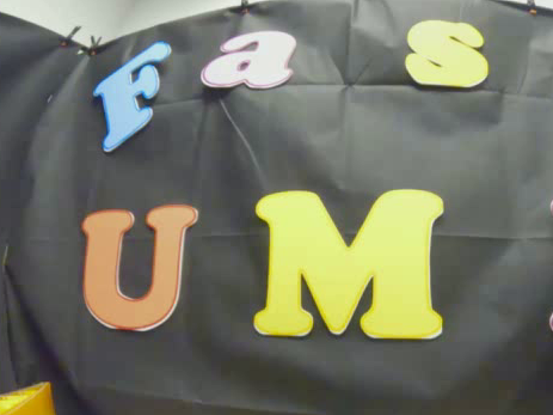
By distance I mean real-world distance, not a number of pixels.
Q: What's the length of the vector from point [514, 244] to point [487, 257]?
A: 6.4cm
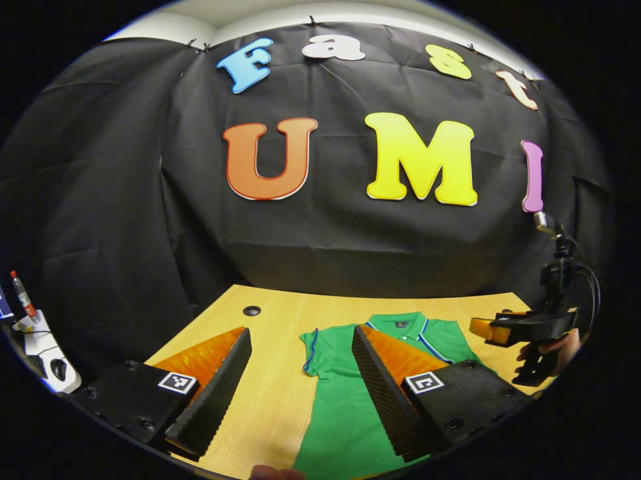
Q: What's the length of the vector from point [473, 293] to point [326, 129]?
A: 77.1cm
